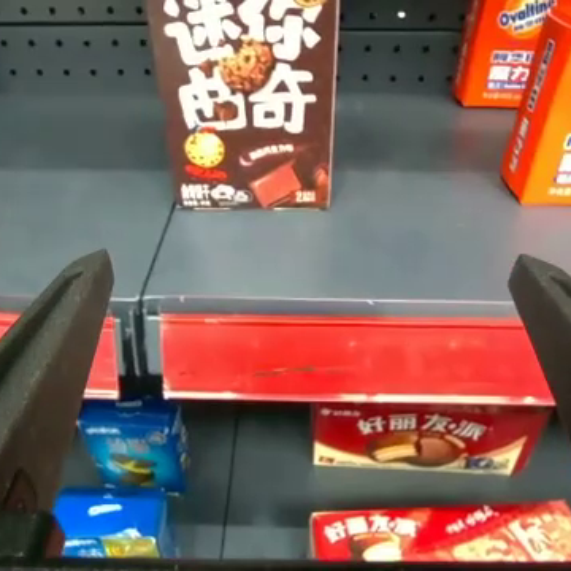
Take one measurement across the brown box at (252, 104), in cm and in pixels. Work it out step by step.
True size: about 9.0 cm
Edge pixels: (165, 104), (333, 104)
Apparent size = 333 - 165 = 168 px
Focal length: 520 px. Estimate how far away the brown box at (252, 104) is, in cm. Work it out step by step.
Distance from the camera = focal length * true size / apparent size = 520 * 9.0 / 168 = 27.9 cm
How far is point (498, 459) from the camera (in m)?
0.60
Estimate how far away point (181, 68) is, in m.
0.27
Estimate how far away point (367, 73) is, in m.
0.49
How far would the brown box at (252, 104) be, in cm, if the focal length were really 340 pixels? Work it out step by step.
Distance from the camera = focal length * true size / apparent size = 340 * 9.0 / 168 = 18.2 cm
